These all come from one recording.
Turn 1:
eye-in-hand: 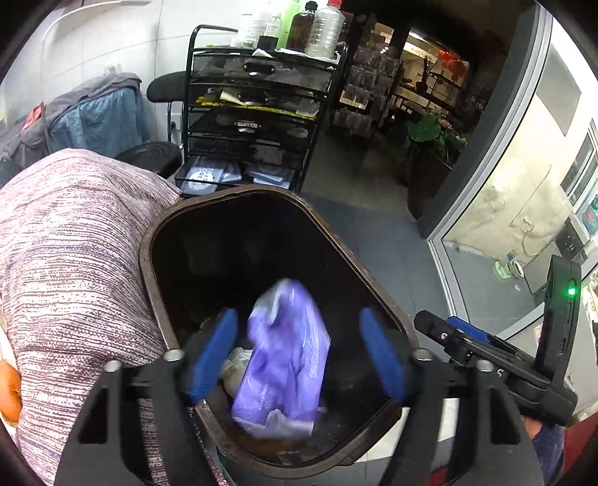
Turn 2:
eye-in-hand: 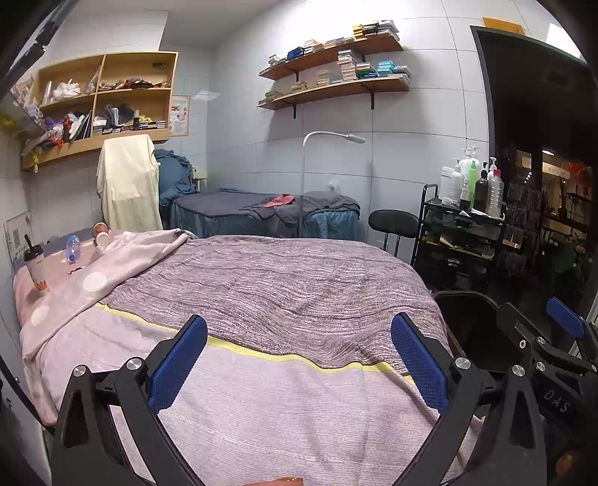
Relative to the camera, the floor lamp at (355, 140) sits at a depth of 118.3cm.
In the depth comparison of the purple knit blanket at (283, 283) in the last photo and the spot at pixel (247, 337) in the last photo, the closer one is the spot at pixel (247, 337) in the last photo.
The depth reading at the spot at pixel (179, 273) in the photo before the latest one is 27.4cm.
